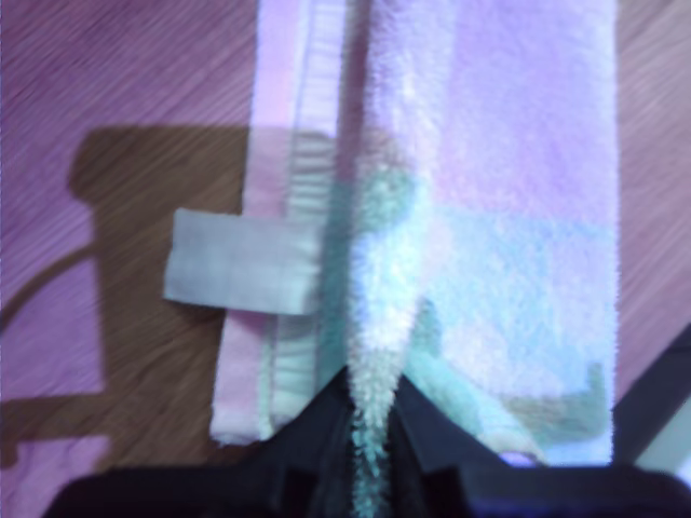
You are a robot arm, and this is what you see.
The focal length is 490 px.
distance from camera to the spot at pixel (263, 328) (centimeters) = 15
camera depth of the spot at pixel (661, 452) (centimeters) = 18
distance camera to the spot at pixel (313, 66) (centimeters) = 16
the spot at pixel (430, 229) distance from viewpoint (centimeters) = 15
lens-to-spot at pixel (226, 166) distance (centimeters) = 16
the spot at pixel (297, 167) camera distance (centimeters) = 16
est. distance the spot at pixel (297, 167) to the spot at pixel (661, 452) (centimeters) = 17
